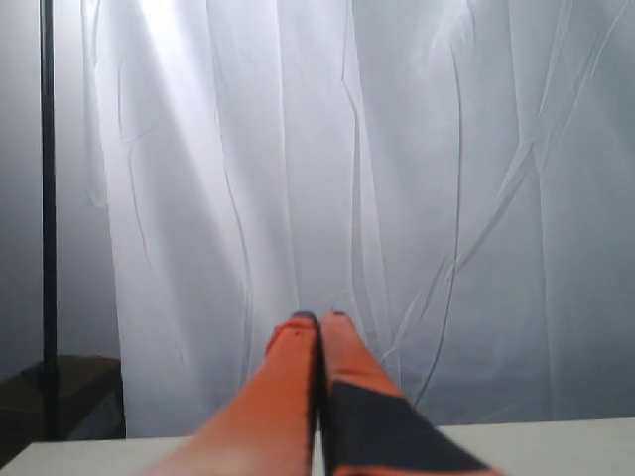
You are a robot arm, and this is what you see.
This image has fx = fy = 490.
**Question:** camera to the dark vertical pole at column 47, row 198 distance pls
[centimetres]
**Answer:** 72.5 centimetres.

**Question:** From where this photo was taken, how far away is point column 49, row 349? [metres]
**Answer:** 0.767 metres.

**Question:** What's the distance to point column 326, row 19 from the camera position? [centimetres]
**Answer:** 76.7 centimetres.

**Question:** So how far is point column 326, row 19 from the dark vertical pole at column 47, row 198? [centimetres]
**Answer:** 50.1 centimetres.

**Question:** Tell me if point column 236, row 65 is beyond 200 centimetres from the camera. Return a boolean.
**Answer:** False

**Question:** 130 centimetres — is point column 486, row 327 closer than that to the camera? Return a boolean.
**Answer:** True

